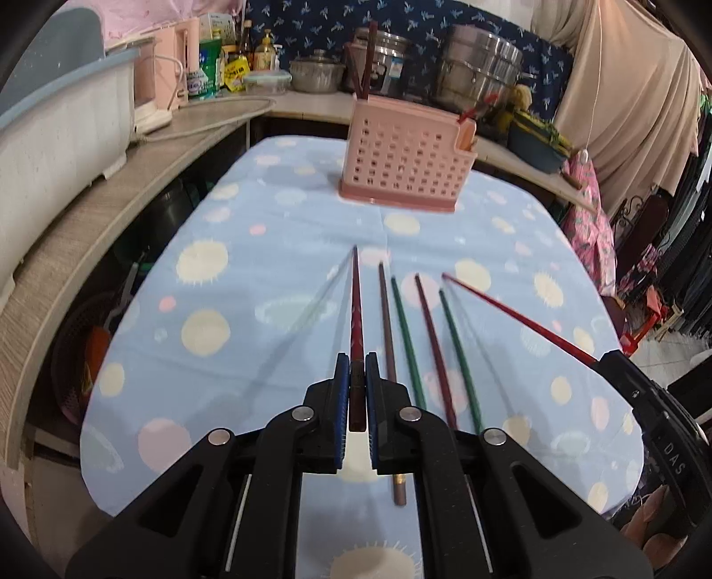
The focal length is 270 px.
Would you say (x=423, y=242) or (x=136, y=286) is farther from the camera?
(x=136, y=286)

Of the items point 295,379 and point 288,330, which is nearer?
point 295,379

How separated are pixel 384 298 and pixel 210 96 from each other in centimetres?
79.9

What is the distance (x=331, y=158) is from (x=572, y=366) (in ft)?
1.678

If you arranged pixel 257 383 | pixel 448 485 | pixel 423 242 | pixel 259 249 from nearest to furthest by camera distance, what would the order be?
pixel 448 485
pixel 257 383
pixel 259 249
pixel 423 242

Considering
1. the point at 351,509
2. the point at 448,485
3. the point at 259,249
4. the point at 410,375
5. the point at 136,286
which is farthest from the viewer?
the point at 136,286

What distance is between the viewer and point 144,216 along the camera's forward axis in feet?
1.357

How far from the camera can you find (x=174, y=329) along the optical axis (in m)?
0.210

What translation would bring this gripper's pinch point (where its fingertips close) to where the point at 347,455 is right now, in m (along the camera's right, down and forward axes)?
(-0.007, 0.088, 0.045)

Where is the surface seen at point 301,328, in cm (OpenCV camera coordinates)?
(-5.0, 3.5, 23.8)

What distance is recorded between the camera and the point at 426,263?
12.56 inches

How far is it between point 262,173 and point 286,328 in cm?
29.1

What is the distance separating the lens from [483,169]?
0.641 m

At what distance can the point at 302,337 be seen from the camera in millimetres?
233

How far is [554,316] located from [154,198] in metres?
0.712

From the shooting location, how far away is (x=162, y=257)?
0.853 ft

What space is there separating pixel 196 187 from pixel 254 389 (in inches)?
22.42

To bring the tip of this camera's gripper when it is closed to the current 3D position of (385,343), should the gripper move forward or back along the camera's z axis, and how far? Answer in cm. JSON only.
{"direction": "forward", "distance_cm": 11.2}

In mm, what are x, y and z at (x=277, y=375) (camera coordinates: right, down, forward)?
(-64, 70, 207)

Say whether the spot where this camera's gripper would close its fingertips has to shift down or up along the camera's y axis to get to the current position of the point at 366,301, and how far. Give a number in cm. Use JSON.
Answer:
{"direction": "up", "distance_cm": 2.3}

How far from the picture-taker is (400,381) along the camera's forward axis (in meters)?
0.221

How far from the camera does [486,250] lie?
35.9 cm

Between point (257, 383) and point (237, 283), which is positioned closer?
point (257, 383)

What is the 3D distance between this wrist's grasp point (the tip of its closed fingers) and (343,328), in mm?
115

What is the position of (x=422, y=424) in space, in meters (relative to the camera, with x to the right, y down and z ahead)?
(0.018, 0.037, 0.067)

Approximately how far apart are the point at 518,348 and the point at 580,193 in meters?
0.896

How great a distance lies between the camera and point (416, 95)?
3.219 feet
